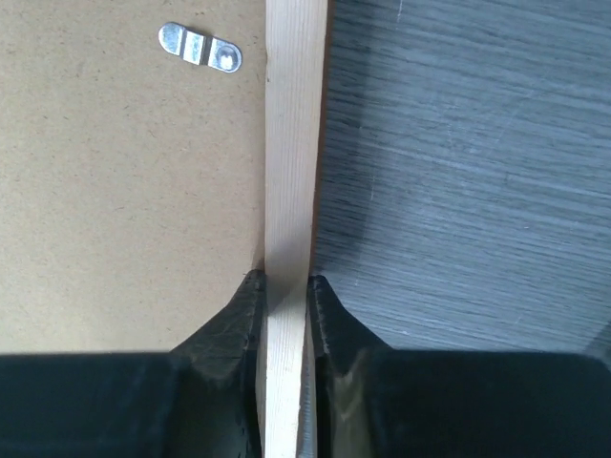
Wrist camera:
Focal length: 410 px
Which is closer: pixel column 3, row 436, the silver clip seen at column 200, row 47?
Pixel column 3, row 436 is nearer the lens.
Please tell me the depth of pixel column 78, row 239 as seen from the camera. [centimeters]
Roughly 15.2 centimeters.
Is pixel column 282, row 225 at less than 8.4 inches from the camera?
Yes.
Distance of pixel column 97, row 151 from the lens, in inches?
It's roughly 5.2 inches from the lens.
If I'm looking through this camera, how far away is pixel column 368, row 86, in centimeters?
Estimated at 12.1 centimeters.
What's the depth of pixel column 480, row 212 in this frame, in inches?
It's roughly 5.4 inches from the lens.
